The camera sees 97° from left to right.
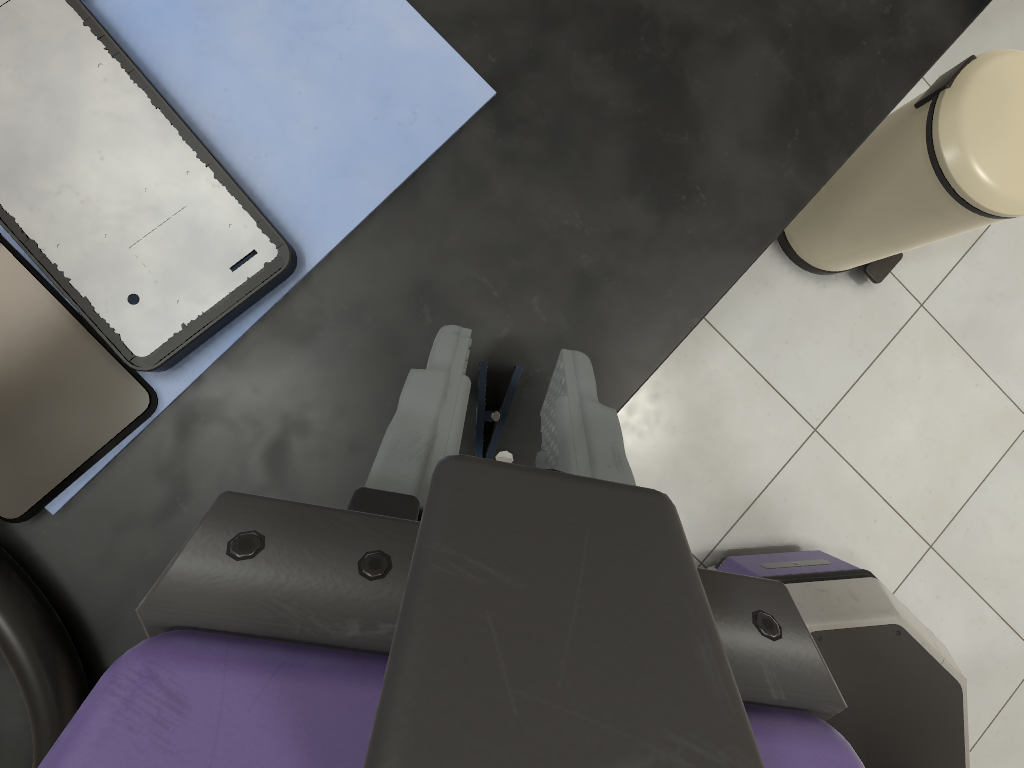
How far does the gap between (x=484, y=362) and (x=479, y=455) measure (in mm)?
37

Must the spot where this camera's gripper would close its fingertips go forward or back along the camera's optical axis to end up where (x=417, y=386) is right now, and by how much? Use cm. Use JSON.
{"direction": "back", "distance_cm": 4.2}

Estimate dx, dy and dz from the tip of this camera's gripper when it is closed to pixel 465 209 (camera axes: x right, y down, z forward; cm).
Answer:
(-1.8, -7.0, 3.4)

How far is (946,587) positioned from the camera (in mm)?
1051

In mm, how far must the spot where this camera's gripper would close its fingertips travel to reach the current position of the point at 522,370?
26

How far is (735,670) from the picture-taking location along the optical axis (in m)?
0.064

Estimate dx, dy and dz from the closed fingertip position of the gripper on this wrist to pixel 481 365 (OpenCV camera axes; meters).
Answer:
(-0.011, -0.003, 0.024)

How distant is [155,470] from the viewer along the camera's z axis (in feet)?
0.582

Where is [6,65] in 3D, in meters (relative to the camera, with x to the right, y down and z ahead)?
(-0.186, -0.117, 0.167)

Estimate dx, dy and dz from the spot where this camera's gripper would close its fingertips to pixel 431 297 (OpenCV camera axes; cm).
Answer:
(-3.2, -3.2, 3.2)

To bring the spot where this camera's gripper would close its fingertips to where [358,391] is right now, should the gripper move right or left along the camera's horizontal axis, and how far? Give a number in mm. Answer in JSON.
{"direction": "left", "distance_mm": 62}

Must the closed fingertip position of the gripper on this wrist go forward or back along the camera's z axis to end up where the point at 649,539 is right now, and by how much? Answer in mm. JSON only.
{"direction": "back", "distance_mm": 107}

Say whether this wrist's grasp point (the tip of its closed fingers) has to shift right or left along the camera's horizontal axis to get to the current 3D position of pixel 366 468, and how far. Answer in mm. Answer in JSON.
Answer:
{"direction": "left", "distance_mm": 58}

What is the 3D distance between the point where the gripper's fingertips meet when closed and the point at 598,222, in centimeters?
8.7

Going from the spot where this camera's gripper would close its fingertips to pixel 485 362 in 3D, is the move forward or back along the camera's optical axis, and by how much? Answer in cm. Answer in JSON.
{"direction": "forward", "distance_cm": 2.4}

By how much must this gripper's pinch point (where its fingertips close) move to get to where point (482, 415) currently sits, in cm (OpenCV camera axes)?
(-1.1, 1.7, 2.3)

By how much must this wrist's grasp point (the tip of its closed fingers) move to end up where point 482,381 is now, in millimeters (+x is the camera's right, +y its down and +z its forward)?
(-11, 3, 24)

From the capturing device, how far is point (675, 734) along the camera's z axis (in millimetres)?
36
